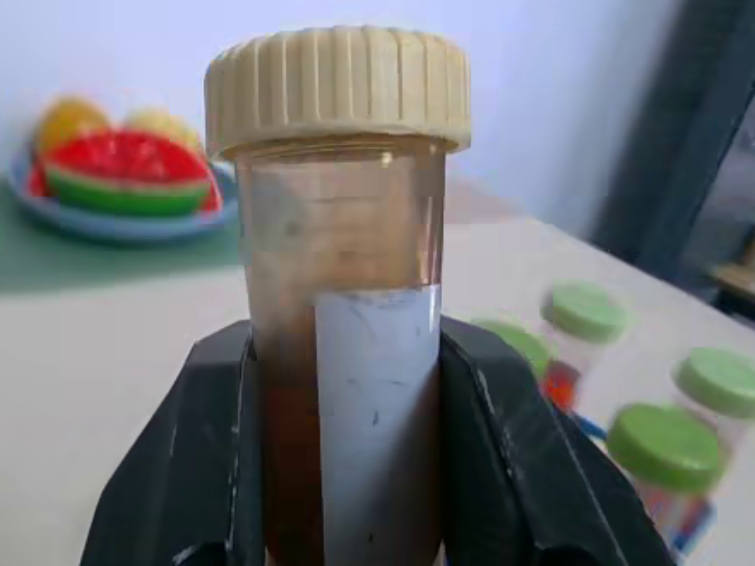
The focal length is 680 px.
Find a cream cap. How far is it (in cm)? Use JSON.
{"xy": [315, 81], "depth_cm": 7.4}
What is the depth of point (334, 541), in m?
0.08
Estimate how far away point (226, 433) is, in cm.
6.9
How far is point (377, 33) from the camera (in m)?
0.07
